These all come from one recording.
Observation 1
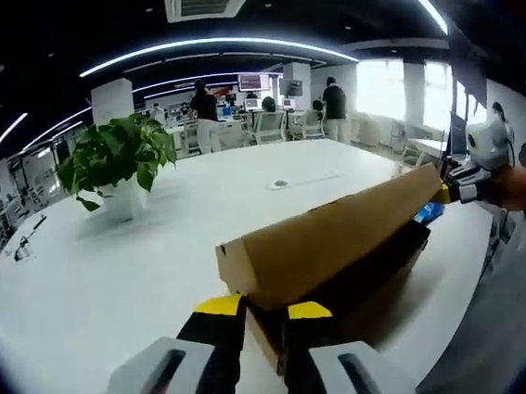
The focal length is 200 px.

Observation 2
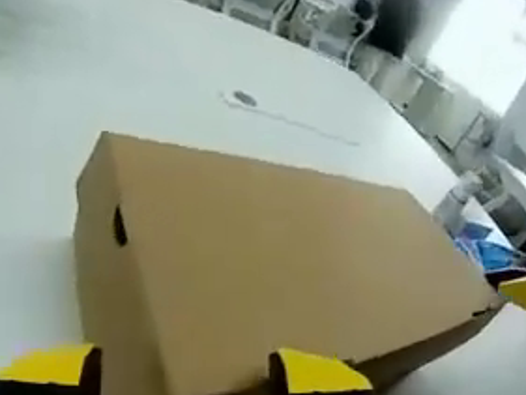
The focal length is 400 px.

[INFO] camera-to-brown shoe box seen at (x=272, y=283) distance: 165 millimeters.
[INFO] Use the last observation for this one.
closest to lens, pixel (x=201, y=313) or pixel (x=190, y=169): Pixel (x=201, y=313).
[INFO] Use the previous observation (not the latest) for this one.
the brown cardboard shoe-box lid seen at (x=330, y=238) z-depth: 102 millimeters.
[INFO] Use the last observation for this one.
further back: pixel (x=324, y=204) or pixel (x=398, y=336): Pixel (x=324, y=204).
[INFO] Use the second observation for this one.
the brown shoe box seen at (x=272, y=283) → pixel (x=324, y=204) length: 92 millimeters.
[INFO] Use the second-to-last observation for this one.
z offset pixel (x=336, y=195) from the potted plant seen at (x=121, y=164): 161 millimeters.
